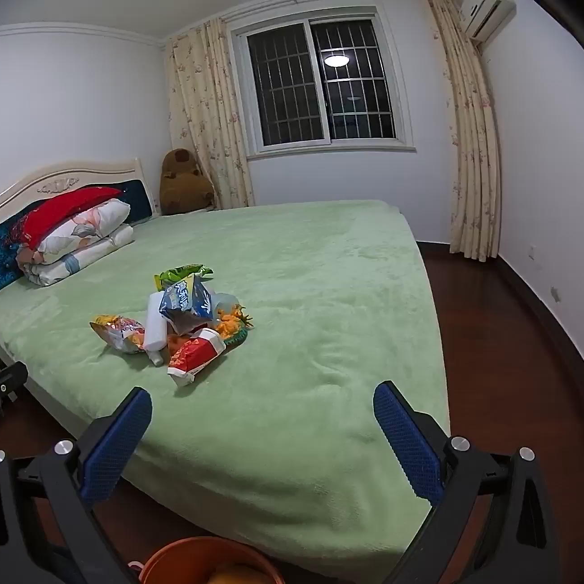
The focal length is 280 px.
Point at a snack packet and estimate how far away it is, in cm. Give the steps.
Pixel: (206, 345)
Endpoints: (183, 344), (204, 366)
Size in pixels = sqrt((204 - 183)^2 + (366 - 344)^2) = 30 px
Real size: about 3.8 cm
Depth = focal length * real size / size in pixels = 280 * 3.8 / 30 = 35.5 cm
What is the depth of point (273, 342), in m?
0.375
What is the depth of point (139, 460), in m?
0.302
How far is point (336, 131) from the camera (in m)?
2.101
